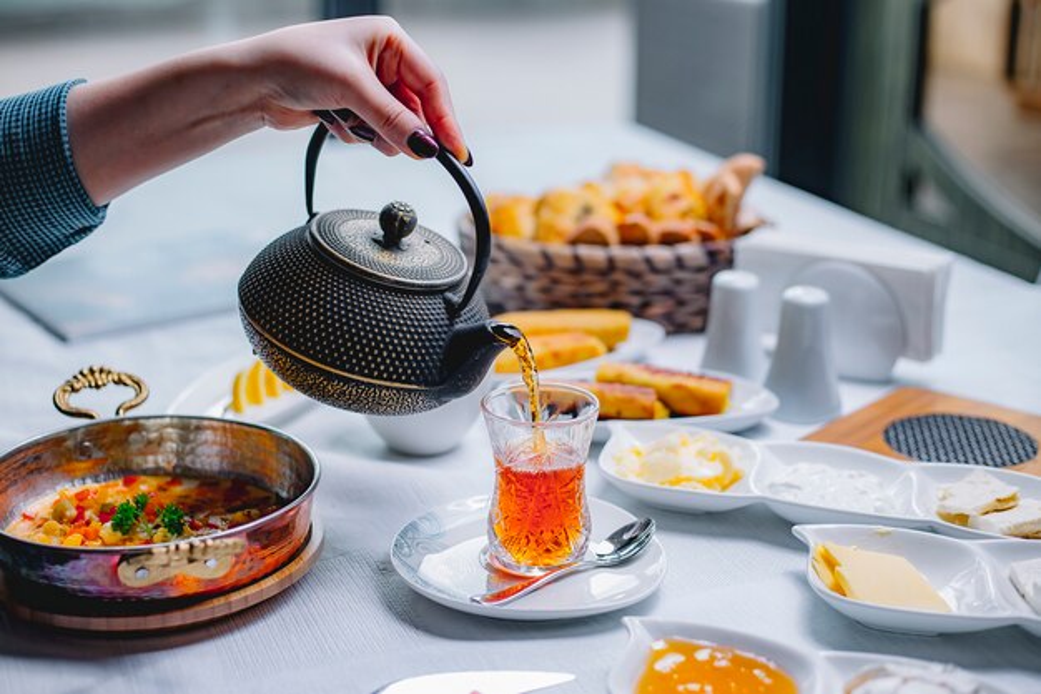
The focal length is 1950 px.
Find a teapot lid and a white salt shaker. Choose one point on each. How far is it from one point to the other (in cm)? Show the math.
Teapot lid: pixel (389, 247), depth ≈ 105.5 cm
White salt shaker: pixel (805, 358), depth ≈ 125.9 cm
Offset in the image plane ≈ 26.2 cm
Depth offset = 125.9 − 105.5 = 20.4 cm
Distance = √(offset in the image plane² + depth offset²) = √(26.2² + 20.4²) = 33.2 cm
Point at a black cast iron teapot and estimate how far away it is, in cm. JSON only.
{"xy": [371, 305], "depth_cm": 102.0}
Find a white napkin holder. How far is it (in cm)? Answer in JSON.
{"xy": [858, 295], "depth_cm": 133.3}
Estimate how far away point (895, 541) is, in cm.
104.1
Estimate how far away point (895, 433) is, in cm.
122.3
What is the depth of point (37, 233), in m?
1.14
